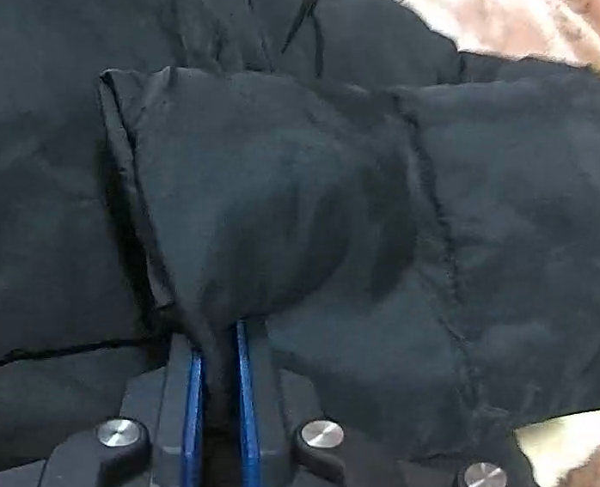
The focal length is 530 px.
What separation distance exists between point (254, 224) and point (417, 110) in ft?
0.289

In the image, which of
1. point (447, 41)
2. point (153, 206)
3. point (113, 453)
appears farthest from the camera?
point (447, 41)

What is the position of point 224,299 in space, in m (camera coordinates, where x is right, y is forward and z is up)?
(-0.017, 0.118, -0.013)

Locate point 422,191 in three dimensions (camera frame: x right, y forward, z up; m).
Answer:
(0.040, 0.167, 0.016)

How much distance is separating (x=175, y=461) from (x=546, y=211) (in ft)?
0.503

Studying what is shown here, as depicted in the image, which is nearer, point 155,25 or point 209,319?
point 209,319

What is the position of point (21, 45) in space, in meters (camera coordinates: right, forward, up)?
(-0.081, 0.132, 0.058)

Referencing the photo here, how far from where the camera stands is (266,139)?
131 millimetres

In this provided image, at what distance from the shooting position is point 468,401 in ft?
0.512

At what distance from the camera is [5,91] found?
0.125m

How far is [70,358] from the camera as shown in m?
0.136

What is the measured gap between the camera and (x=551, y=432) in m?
0.261

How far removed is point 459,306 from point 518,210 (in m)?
0.041

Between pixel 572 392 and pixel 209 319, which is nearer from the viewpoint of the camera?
pixel 209 319

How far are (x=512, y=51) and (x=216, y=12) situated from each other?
0.275m

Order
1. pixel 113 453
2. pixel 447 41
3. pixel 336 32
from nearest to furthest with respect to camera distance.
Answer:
1. pixel 113 453
2. pixel 336 32
3. pixel 447 41

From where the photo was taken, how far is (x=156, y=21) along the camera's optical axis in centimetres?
17.1

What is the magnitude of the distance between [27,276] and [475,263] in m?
0.135

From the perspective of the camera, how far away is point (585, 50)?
1.364 ft

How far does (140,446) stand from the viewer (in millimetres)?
75

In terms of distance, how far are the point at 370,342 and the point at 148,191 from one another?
0.072 meters

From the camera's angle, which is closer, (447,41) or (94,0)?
(94,0)

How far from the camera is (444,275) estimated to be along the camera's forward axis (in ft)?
0.531
